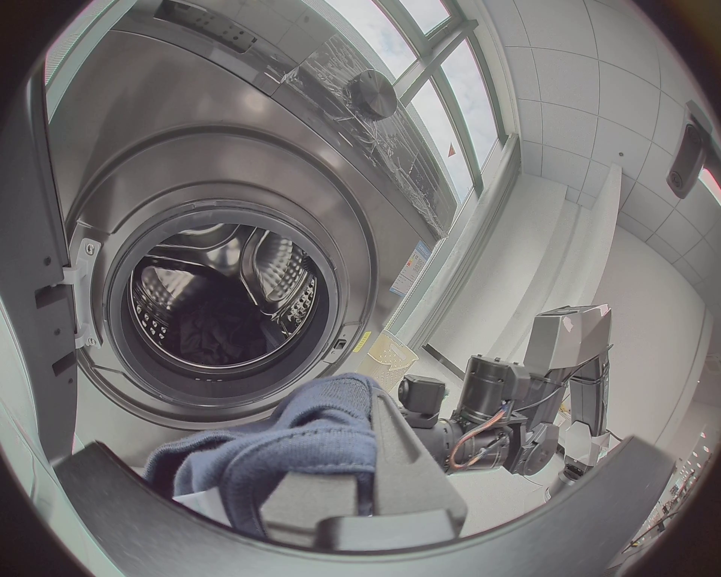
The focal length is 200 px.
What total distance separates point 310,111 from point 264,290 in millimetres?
474

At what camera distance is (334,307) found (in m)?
0.298

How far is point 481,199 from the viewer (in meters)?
1.722

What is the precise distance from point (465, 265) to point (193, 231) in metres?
2.200

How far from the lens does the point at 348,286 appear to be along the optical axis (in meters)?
0.301

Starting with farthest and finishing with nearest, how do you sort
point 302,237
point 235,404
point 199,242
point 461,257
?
1. point 461,257
2. point 199,242
3. point 235,404
4. point 302,237

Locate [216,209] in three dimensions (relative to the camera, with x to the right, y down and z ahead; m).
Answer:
(-0.131, -0.071, 0.143)

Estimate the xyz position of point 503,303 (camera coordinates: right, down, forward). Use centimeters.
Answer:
(166.6, 18.2, 199.7)

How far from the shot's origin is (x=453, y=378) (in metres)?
1.959

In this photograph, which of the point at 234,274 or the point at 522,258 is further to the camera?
the point at 522,258

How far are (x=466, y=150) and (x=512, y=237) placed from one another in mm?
1281

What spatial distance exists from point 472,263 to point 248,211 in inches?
93.54

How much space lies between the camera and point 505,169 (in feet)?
5.335

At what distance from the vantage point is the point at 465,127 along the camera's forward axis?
121.5 centimetres

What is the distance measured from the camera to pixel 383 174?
0.730 ft

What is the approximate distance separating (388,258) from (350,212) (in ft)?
0.356

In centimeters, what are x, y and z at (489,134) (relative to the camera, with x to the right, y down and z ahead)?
(136.8, -166.1, 152.6)

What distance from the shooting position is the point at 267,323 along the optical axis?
50.5cm

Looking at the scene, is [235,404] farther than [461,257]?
No

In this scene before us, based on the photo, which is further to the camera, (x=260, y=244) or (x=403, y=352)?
(x=403, y=352)

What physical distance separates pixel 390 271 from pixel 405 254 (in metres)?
0.042

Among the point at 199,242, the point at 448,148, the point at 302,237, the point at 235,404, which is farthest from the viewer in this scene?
the point at 448,148

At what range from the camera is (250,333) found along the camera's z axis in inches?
16.37
